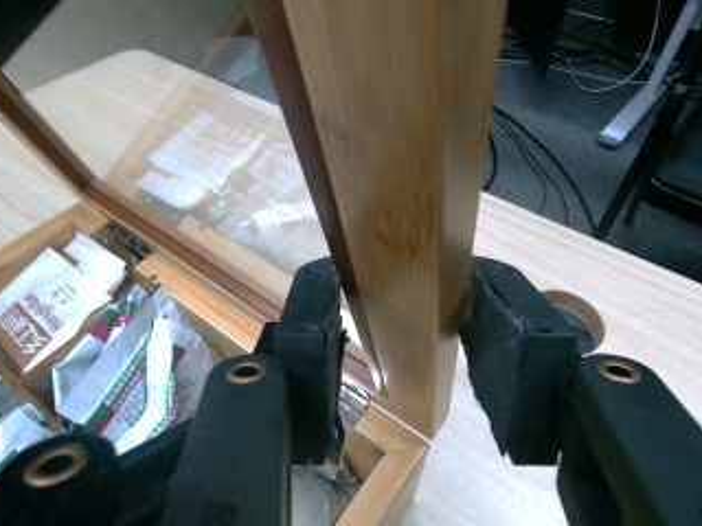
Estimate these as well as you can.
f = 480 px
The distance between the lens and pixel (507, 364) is 7.4 centimetres.
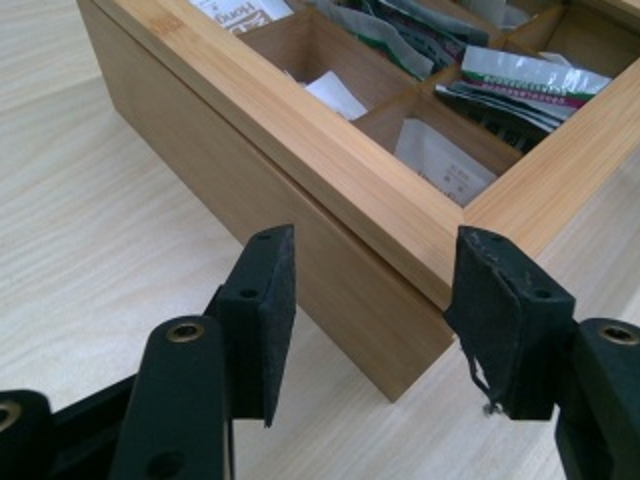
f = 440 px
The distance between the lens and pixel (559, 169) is 13.8 centimetres.
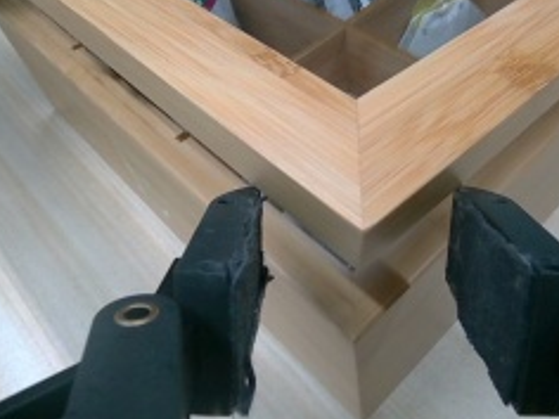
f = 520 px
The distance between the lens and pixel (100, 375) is 5.8 centimetres.
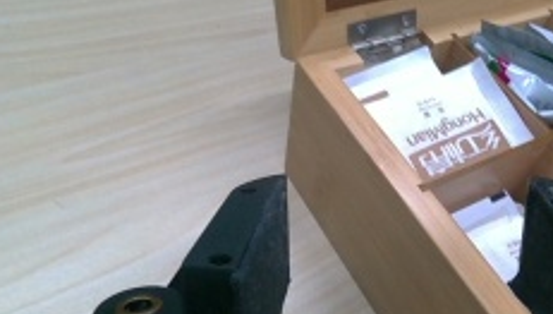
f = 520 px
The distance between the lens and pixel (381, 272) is 20.8 centimetres.
